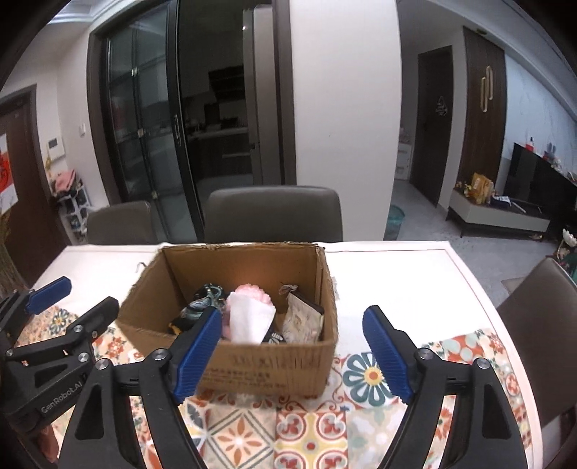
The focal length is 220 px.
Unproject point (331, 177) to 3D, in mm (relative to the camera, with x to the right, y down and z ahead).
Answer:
(230, -414, 1233)

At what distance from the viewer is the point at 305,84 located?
0.924 metres

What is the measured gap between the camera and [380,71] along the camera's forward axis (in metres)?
0.829

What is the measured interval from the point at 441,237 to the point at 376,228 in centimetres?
98.2

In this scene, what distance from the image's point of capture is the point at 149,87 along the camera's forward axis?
3.177 ft

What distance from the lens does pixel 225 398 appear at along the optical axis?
0.250 m

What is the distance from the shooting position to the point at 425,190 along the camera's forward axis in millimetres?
2590

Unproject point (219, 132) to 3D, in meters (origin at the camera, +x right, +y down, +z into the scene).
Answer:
(-1.044, -1.675, 2.791)

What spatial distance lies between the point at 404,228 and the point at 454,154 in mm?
1109

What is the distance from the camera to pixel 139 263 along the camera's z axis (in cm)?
50.2

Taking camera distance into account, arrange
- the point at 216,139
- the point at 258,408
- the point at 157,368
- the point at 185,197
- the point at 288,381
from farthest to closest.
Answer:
the point at 216,139, the point at 185,197, the point at 258,408, the point at 288,381, the point at 157,368

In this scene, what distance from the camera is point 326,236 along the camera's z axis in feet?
1.859

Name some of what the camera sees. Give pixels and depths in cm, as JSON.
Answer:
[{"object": "white folded cloth", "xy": [249, 318], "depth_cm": 24.1}, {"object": "patterned tile-print mat", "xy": [310, 429], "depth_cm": 21.3}, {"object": "beige pouch", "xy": [301, 319], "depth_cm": 27.1}]

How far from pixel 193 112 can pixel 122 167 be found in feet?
6.353

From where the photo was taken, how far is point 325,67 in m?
0.856

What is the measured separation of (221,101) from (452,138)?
3038mm

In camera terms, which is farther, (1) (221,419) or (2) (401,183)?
(2) (401,183)

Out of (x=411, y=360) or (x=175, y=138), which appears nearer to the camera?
(x=411, y=360)
